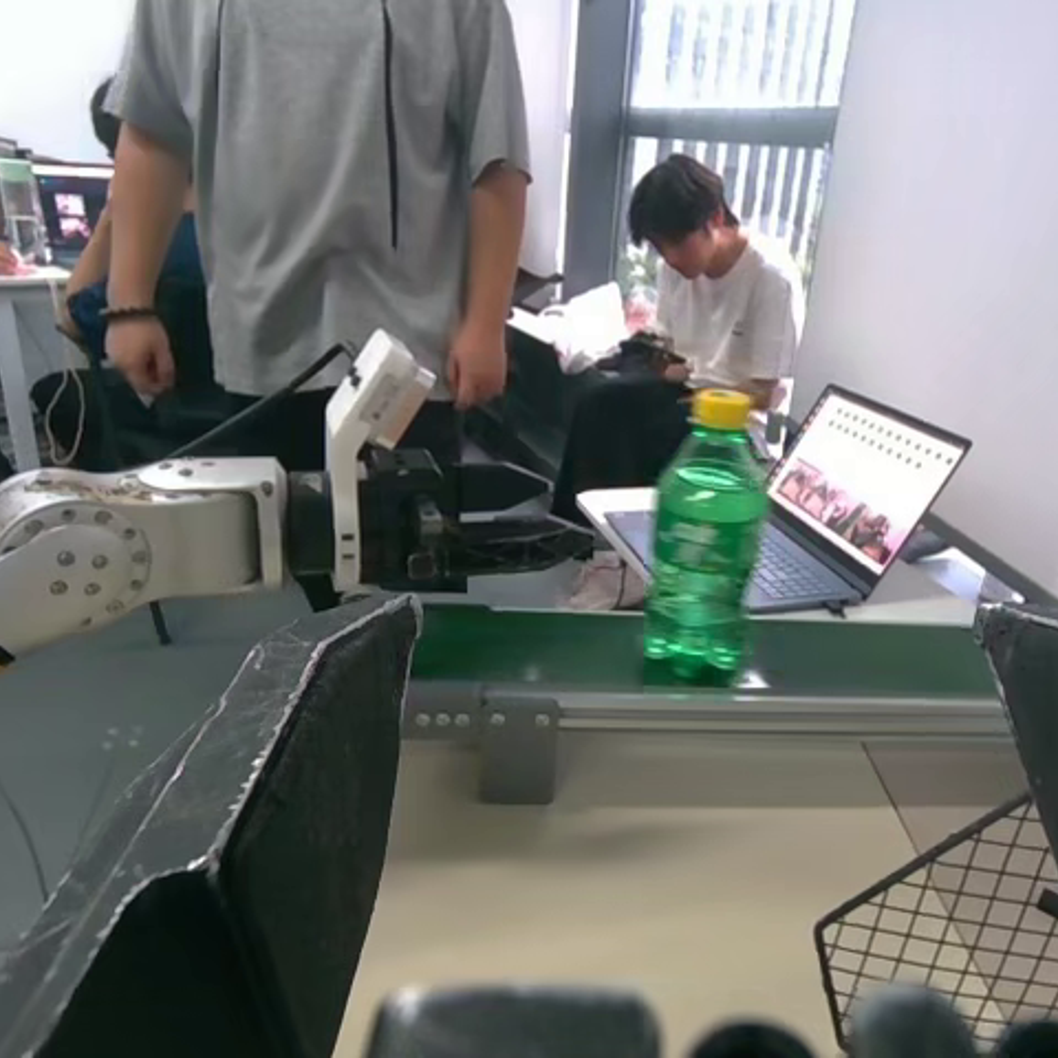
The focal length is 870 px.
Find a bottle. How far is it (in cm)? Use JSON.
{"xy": [702, 543], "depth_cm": 46.7}
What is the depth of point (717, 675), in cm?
49.1
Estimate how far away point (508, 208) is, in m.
1.07
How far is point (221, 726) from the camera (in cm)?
6.9
